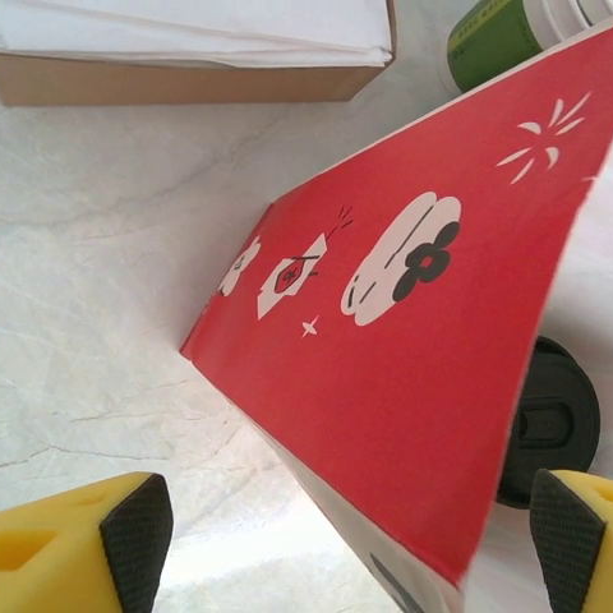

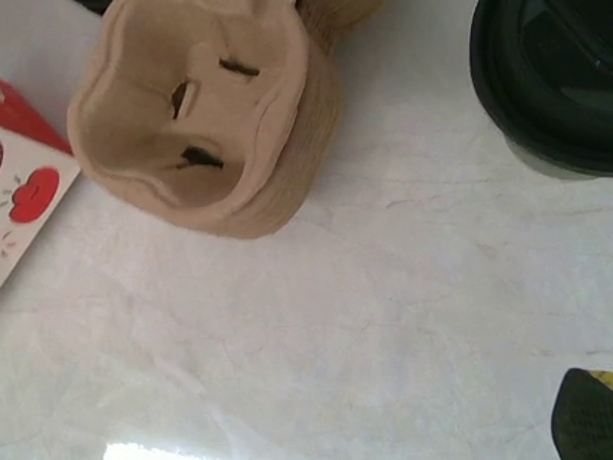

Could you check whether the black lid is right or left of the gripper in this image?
right
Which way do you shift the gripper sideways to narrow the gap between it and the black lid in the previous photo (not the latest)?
right
